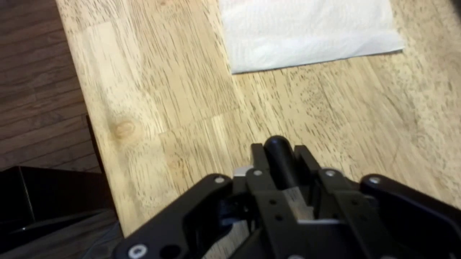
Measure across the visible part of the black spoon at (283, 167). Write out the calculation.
Real size ~ 3.3 cm
Edges: (274, 135), (289, 188)
Size in the image = sqrt((289 - 274)**2 + (188 - 135)**2) = 55 px
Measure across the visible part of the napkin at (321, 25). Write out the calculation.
Real size ~ 13.9 cm
Edges: (224, 37), (392, 17)
Size in the image = sqrt((392 - 224)**2 + (37 - 17)**2) = 169 px
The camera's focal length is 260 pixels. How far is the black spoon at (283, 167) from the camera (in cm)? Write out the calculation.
Distance = focal length * real size / size in the image = 260 * 3.3 / 55 = 15.6 cm
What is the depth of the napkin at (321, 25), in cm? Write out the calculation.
Distance = focal length * real size / size in the image = 260 * 13.9 / 169 = 21.4 cm
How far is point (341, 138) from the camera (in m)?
0.196
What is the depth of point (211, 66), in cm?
20.1
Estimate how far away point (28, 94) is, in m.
1.114
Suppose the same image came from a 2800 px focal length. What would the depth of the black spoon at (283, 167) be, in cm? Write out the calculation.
Distance = focal length * real size / size in the image = 2800 * 3.3 / 55 = 168.0 cm
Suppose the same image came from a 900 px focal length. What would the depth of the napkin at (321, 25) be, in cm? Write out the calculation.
Distance = focal length * real size / size in the image = 900 * 13.9 / 169 = 74.0 cm
